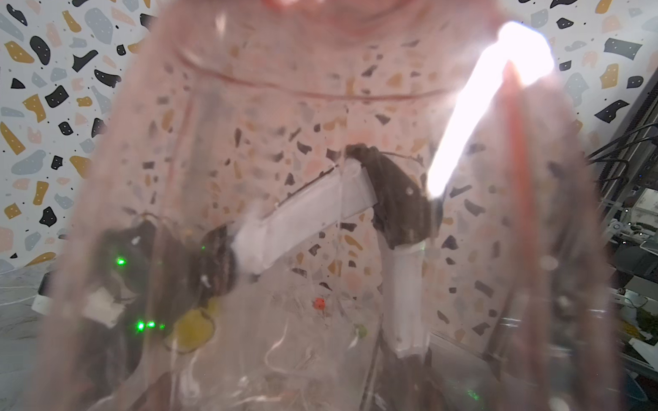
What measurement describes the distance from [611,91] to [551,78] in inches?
4.95

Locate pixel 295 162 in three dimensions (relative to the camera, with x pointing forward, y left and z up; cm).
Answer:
(68.9, 8.4, 9.5)

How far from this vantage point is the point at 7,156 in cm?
46.9

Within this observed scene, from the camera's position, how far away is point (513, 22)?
61.8cm

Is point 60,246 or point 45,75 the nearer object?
point 45,75

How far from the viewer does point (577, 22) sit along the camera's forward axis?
0.62 metres

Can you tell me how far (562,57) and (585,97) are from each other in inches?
3.52

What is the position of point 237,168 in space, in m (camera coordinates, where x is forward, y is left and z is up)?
(0.611, 0.205, 0.075)

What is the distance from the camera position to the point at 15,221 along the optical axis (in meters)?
0.50

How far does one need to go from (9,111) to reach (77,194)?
19.1 cm

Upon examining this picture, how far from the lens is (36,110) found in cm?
49.5

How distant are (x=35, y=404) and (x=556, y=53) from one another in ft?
3.38

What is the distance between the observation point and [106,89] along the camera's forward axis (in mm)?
601

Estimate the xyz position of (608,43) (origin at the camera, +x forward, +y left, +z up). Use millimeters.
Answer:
(612, -527, 286)

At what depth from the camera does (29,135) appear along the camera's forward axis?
19.35 inches

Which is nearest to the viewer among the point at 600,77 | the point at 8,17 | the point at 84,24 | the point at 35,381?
the point at 35,381

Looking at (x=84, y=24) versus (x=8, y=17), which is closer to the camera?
(x=8, y=17)

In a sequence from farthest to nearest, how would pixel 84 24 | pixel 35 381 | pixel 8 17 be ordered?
1. pixel 84 24
2. pixel 8 17
3. pixel 35 381

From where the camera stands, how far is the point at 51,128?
20.52 inches

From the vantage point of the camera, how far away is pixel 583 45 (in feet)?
2.04

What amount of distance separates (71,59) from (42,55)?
4.8cm

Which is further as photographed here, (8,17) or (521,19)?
(521,19)

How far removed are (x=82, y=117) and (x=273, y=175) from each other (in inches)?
16.69
